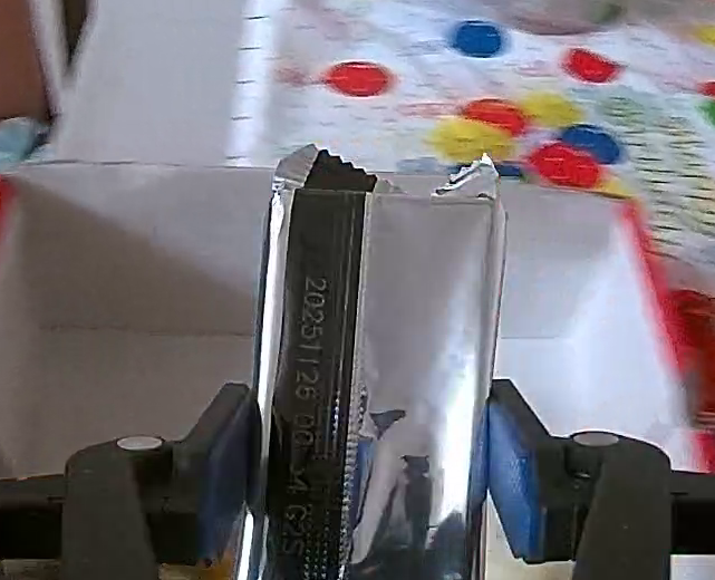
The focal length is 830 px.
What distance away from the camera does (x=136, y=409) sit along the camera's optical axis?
0.370 metres

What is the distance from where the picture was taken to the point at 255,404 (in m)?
0.127

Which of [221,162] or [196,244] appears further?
[221,162]

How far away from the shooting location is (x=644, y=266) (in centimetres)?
32.9

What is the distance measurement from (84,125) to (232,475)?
0.423 m

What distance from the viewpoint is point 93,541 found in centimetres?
7.8

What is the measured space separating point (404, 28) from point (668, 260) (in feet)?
0.842

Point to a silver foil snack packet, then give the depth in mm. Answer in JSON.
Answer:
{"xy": [387, 354], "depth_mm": 129}

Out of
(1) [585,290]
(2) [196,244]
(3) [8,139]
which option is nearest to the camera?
(2) [196,244]

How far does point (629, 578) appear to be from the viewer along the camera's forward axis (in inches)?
2.78

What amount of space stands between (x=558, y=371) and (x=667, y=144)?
0.222 meters

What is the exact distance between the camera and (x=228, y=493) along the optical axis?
4.35 inches

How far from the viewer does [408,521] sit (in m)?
0.124

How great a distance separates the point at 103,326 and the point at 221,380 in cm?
6.3

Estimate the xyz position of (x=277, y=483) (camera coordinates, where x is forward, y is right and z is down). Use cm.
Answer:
(12.5, -1.2, 3.0)

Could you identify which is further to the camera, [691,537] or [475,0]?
[475,0]

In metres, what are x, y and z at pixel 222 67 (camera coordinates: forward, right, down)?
(0.538, -0.091, -0.147)

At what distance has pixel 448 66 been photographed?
563 mm
